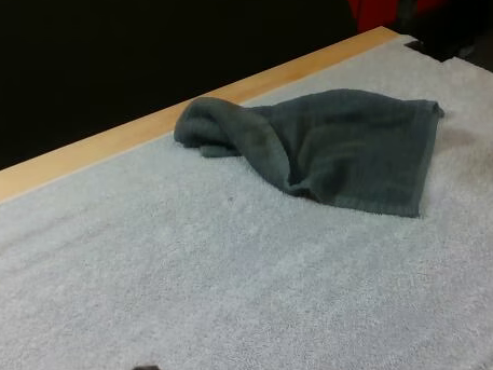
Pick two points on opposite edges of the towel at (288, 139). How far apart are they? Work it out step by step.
Real size ≈ 27.1 cm
Opposite edges: (177, 123), (428, 160)
Apparent size = √((428 − 177)² + (160 − 123)²) = 254 px
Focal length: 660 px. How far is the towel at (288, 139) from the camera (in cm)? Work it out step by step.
Depth = focal length × real size ÷ apparent size = 660 × 27.1 ÷ 254 = 70.4 cm
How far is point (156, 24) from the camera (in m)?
1.045
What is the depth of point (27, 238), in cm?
58.5
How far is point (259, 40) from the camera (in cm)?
116.2
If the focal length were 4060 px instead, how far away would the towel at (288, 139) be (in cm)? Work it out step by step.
Depth = focal length × real size ÷ apparent size = 4060 × 27.1 ÷ 254 = 433.2 cm
